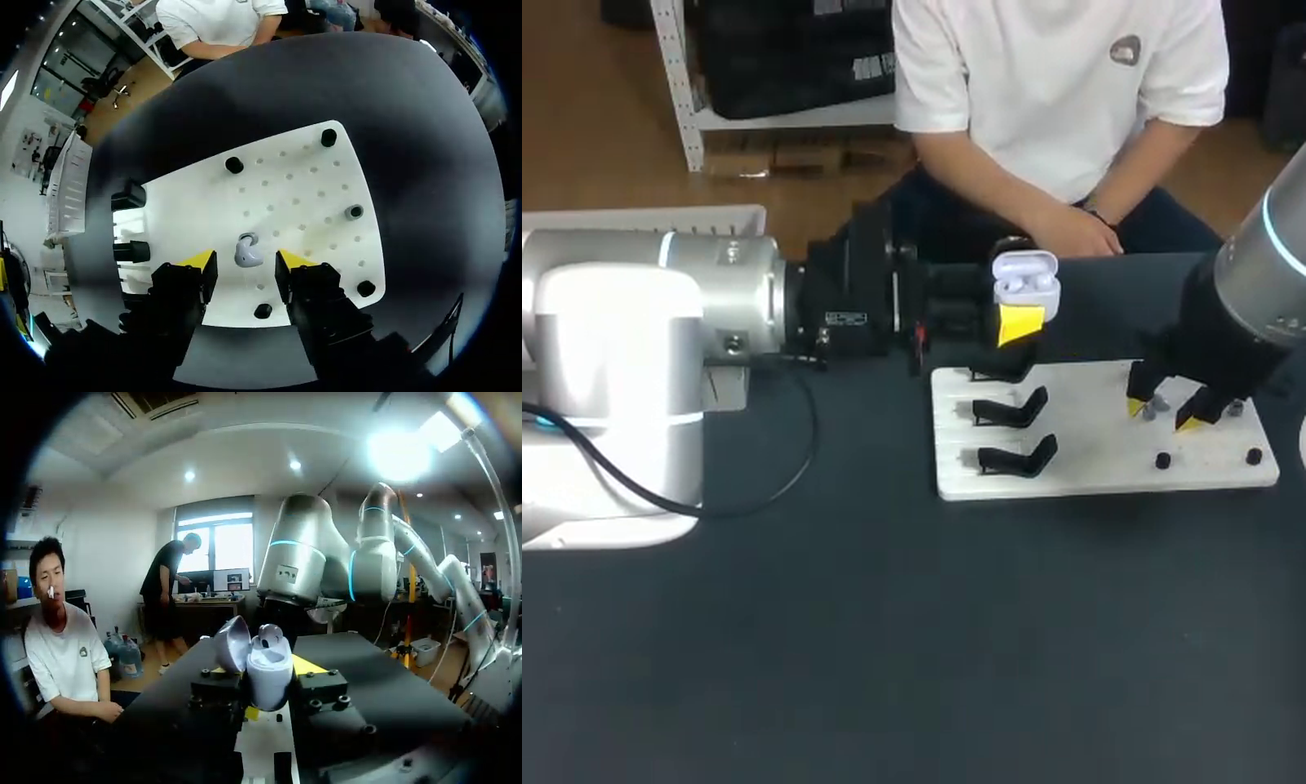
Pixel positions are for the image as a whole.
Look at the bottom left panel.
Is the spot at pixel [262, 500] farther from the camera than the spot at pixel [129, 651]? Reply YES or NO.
YES
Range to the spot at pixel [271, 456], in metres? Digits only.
1.73
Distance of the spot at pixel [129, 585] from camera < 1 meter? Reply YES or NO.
NO
